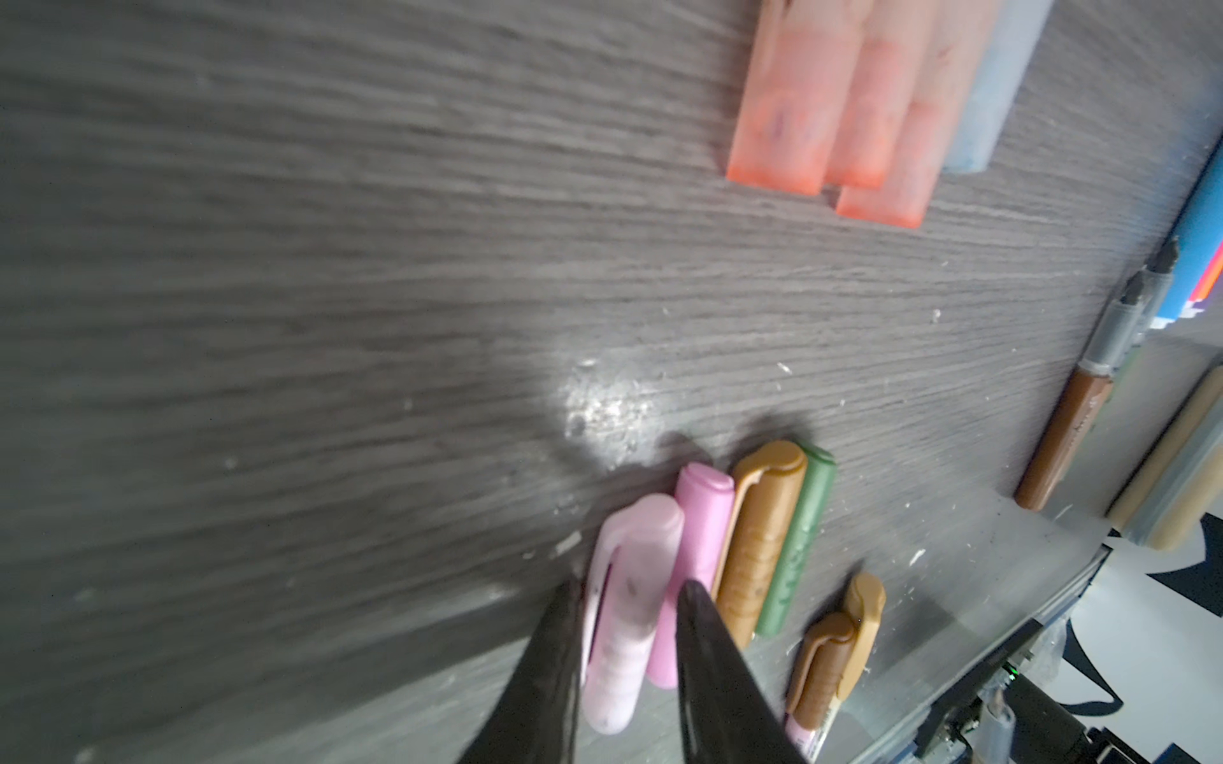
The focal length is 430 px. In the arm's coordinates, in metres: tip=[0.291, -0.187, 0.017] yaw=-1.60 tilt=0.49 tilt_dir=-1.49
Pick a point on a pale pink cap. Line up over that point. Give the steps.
Pale pink cap: pixel (636, 562)
Going straight down, the gripper lands at: (622, 611)
Error right in the image ~ 0.002 m
Error up in the image ~ 0.014 m
Image right, in the arm's axes = (cos(yaw), sin(yaw)) = (cos(-1.60), sin(-1.60)) = (-0.029, -1.000)
Image up, in the arm's axes = (-sin(yaw), cos(yaw)) = (1.000, -0.029)
Move = error right * image right + error up * image up = 0.002 * (-0.029, -1.000) + 0.014 * (1.000, -0.029) = (0.014, -0.002) m
Goal = tip + move = (0.291, -0.187) + (0.014, -0.002) = (0.305, -0.189) m
Distance to move = sqrt(0.014**2 + (-0.002)**2) = 0.014 m
Already lined up (within 0.02 m)? 0.014 < 0.02, so yes
